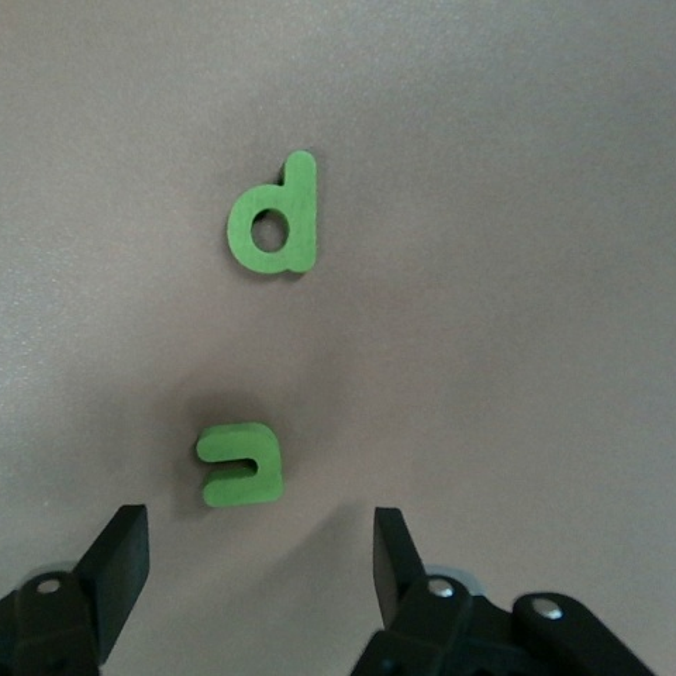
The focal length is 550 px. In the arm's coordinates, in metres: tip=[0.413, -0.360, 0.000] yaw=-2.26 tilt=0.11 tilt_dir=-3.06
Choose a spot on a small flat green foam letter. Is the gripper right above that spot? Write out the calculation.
Small flat green foam letter: pixel (266, 465)
Where the gripper would land: (258, 533)
Gap right in the picture ≈ 0.003 m
Gap up in the picture ≈ 0.026 m
Picture right, in the arm's axes = (cos(yaw), sin(yaw)) = (cos(-2.26), sin(-2.26)) = (-0.636, -0.772)
Picture up, in the arm's axes = (-sin(yaw), cos(yaw)) = (0.772, -0.636)
Move = gap right · picture right + gap up · picture up = 0.003 · (-0.636, -0.772) + 0.026 · (0.772, -0.636) = (0.018, -0.019) m
Target = tip + move = (0.413, -0.360) + (0.018, -0.019) = (0.431, -0.379) m
Distance to move = √(0.018² + (-0.019)²) = 0.026 m
Lined up (within 0.02 m)? 0.026 ≥ 0.02, so no
